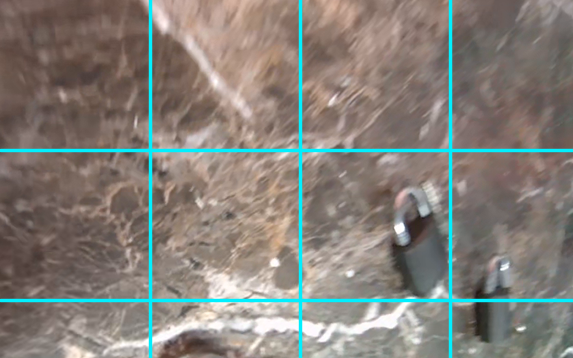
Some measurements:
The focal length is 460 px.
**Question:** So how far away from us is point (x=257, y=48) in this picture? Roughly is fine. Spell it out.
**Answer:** seven inches

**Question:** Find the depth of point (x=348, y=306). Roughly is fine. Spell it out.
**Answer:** eight inches

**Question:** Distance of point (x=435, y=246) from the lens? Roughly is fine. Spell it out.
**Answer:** nine inches

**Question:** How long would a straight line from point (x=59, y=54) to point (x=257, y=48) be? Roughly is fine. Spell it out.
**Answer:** three inches

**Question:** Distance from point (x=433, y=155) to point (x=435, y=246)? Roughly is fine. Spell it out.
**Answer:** two inches

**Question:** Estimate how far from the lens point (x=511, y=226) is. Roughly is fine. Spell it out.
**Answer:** thirteen inches

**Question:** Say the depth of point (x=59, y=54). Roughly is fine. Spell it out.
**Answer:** five inches

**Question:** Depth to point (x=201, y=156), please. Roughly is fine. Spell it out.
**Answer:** six inches

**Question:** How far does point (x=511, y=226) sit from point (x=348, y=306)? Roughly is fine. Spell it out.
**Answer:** seven inches

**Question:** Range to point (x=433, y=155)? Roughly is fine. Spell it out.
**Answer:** ten inches

